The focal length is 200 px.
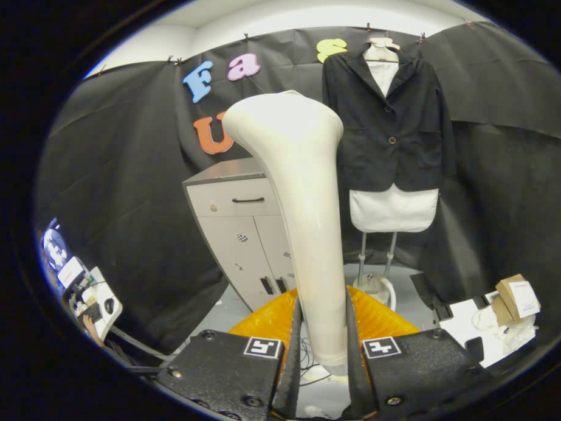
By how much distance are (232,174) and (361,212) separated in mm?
459

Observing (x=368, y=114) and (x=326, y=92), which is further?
(x=326, y=92)

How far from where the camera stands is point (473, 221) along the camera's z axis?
0.626 meters

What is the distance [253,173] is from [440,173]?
2.056 feet

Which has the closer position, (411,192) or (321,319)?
(321,319)

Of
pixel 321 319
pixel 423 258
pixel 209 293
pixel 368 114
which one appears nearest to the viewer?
pixel 321 319

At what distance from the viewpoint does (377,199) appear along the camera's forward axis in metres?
0.597

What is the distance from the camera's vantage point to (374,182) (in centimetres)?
57.6

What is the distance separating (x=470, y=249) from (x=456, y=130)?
0.753m

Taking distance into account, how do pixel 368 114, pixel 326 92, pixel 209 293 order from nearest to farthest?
pixel 368 114 → pixel 326 92 → pixel 209 293

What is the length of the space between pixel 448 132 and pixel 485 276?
0.865 meters

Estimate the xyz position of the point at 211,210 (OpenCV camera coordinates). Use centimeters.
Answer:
(-25.4, 0.1, 68.6)

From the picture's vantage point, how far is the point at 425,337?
49 millimetres

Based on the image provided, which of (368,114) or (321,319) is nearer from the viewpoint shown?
(321,319)

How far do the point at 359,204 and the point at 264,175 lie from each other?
334 mm

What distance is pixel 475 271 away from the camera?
59.2 centimetres

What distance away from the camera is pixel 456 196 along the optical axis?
29.39 inches

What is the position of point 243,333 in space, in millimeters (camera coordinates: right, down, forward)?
(-25, 72, 82)

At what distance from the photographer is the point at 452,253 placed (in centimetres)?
79.3

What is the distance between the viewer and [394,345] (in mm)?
52

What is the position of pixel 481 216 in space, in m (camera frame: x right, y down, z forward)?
(0.944, 0.035, 0.558)

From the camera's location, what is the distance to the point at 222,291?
4.496 ft

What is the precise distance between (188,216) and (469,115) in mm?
1752
